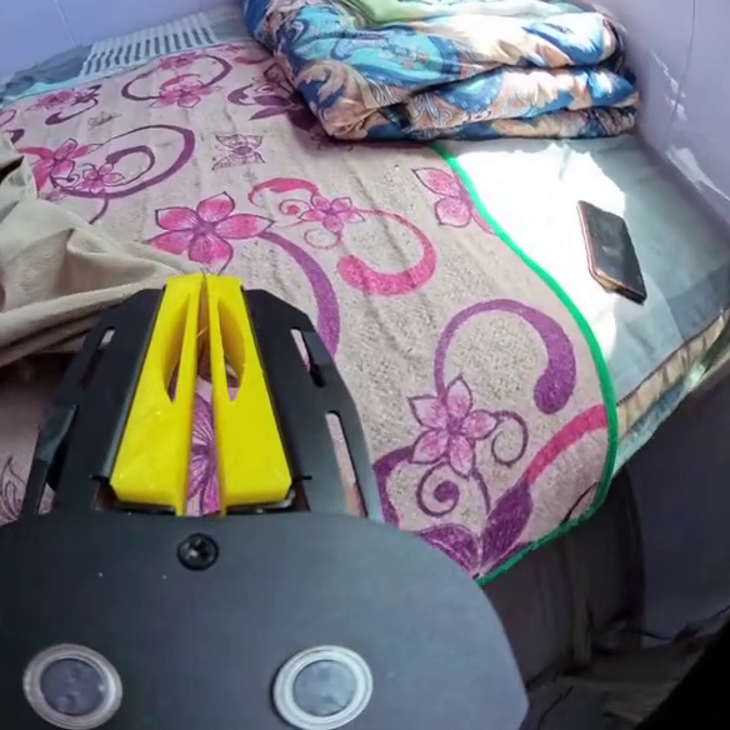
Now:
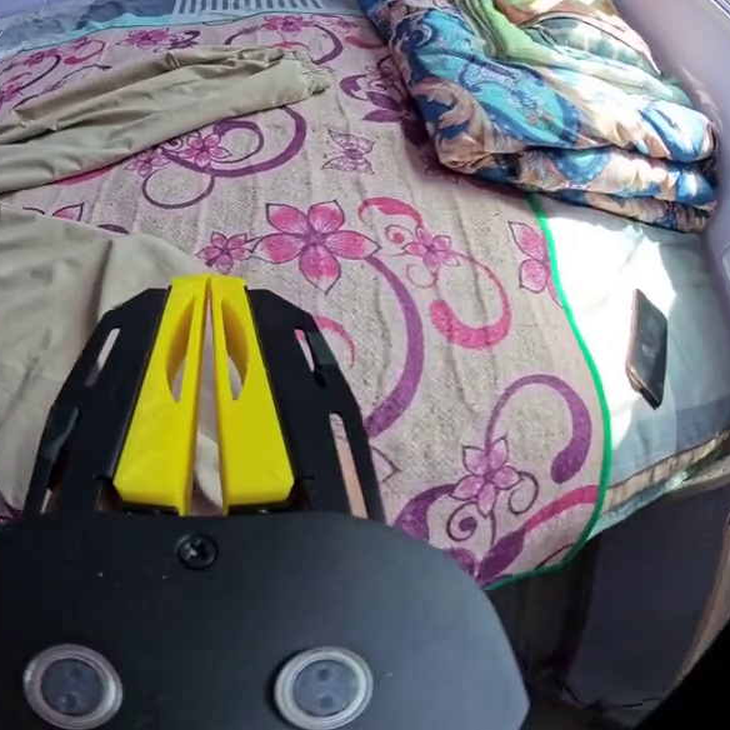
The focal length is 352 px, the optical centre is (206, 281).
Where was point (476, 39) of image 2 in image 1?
[346, 18]
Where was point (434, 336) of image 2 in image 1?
[348, 292]
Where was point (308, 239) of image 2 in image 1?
[197, 231]
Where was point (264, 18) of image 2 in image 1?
[160, 60]
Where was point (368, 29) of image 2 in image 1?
[255, 48]
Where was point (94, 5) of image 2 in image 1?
[11, 82]
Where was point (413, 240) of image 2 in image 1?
[309, 208]
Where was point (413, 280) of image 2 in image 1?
[313, 244]
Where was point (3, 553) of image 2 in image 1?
on the gripper
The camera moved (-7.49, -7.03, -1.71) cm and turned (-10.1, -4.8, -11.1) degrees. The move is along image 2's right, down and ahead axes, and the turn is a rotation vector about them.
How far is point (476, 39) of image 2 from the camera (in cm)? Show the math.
Same point in image 1: (346, 18)
Lens distortion: too large to triangulate
Estimated depth ≈ 38.3 cm
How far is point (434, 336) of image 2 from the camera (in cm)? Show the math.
Same point in image 1: (348, 292)
Lens distortion: too large to triangulate
Estimated depth ≈ 30.5 cm
